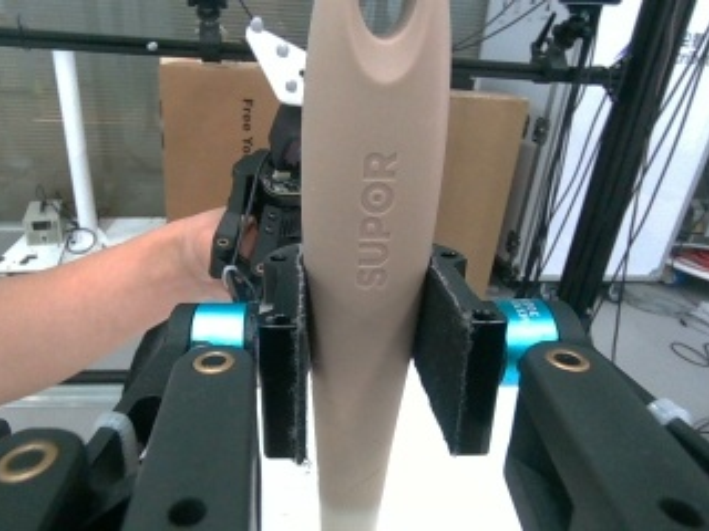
1. How far away does the handle at (373,255) sit from the point where this was shot? Answer in m. Format: JSON
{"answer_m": 0.089}
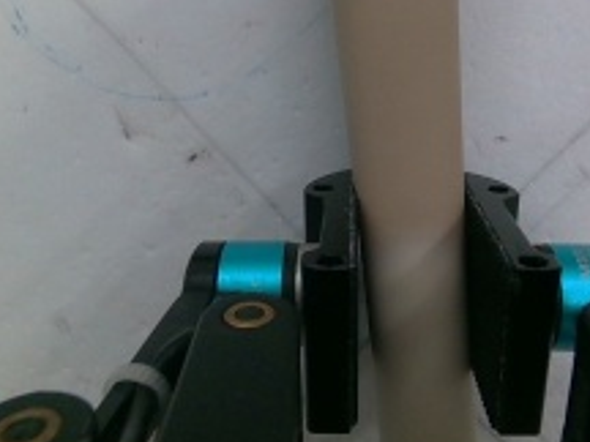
2. How far away does the handle at (391,31) sit from the point where this was shot? Answer in m. Format: JSON
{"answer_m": 0.077}
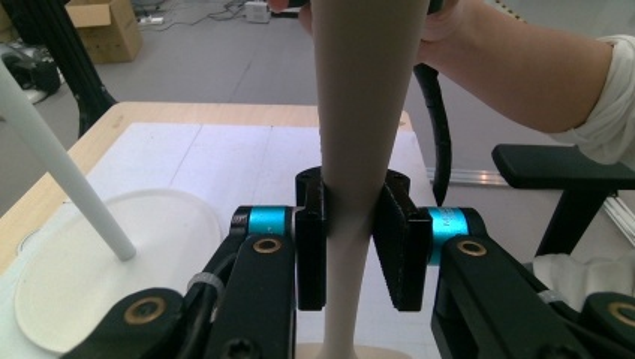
3. How far away does the spoon handle at (352,150) sit from the point where this was shot? Answer in m. Format: JSON
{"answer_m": 0.073}
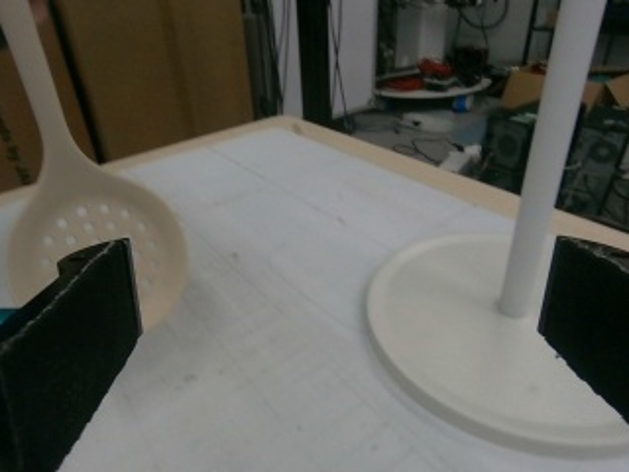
4. How far away does pixel (215,24) sit from the point where this was shot? Answer in m. Format: JSON
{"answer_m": 1.875}
